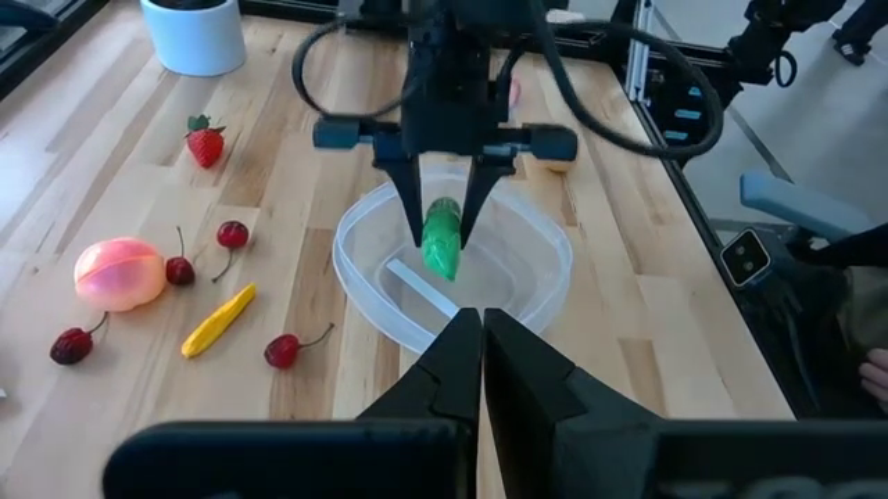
[INFO] the yellow pepper offset from fingertips along pointing direction (m): 0.19
[INFO] left or right from the jaws to the yellow pepper: left
